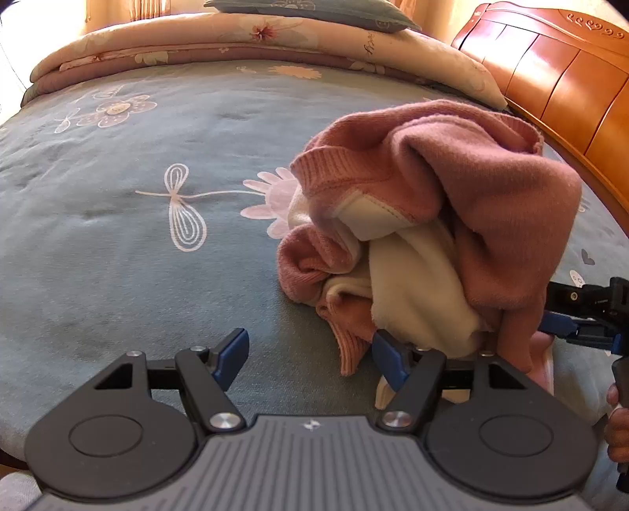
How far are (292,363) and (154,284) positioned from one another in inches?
4.93

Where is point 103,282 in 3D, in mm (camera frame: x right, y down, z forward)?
(-177, 15, 202)

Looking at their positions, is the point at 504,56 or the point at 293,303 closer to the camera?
the point at 293,303

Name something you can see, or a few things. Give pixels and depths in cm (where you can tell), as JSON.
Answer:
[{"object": "dark pillow", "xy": [314, 12]}, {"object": "blue-green flowered bedsheet", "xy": [117, 236], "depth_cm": 23.5}, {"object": "folded floral quilt", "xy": [220, 43], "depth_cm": 70.4}, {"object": "wooden headboard", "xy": [559, 79]}]

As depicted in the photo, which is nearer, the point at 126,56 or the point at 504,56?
the point at 126,56

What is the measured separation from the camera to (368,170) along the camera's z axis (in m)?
0.126

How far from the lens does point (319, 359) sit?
7.34 inches

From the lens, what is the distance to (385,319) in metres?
0.148

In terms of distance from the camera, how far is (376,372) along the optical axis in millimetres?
184

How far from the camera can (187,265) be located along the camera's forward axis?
22.6 cm

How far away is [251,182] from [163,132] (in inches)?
8.29

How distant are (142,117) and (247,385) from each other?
0.496 metres

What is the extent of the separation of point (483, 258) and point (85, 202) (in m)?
0.376

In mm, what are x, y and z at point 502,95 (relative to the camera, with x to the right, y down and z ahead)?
(650, -577, 718)

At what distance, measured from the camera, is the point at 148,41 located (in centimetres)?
66.7

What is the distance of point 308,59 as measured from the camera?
0.728m

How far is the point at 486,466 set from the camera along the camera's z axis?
40 mm

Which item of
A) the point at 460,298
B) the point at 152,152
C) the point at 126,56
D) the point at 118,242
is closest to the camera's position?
the point at 460,298
